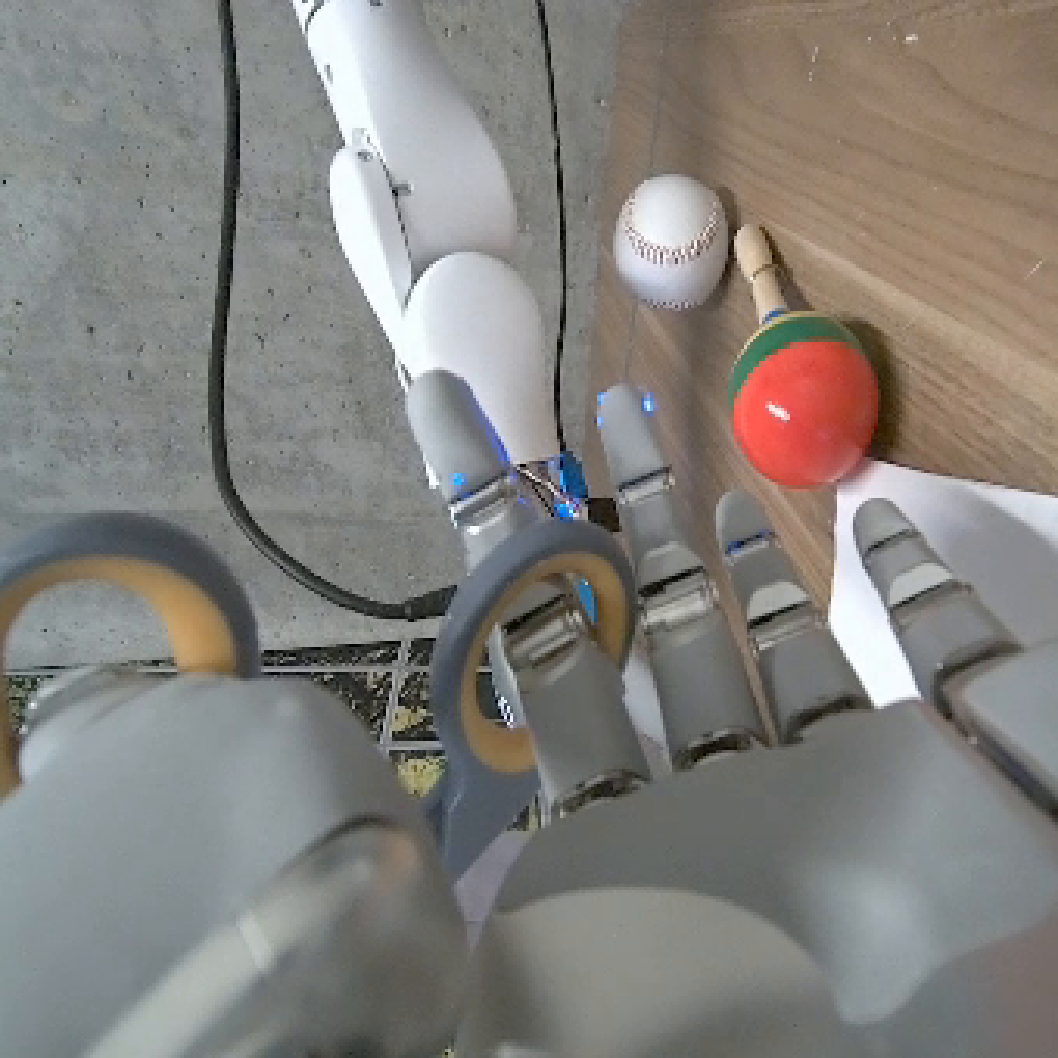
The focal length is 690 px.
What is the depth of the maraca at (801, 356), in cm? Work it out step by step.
Real span: about 4.5 cm
Edges: (739, 356), (863, 356)
Apparent span = 863 - 739 = 124 px
Depth = focal length * real span / apparent span = 690 * 4.5 / 124 = 25.0 cm
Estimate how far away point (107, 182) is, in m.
0.716
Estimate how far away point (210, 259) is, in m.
0.771
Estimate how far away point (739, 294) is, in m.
0.412
